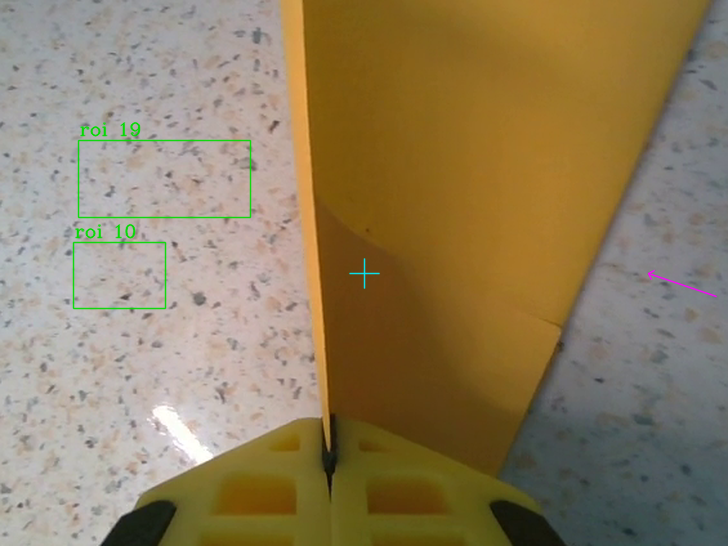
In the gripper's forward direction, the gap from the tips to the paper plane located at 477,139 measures 42 mm.
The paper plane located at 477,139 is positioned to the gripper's right.
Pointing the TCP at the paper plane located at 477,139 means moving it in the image up.
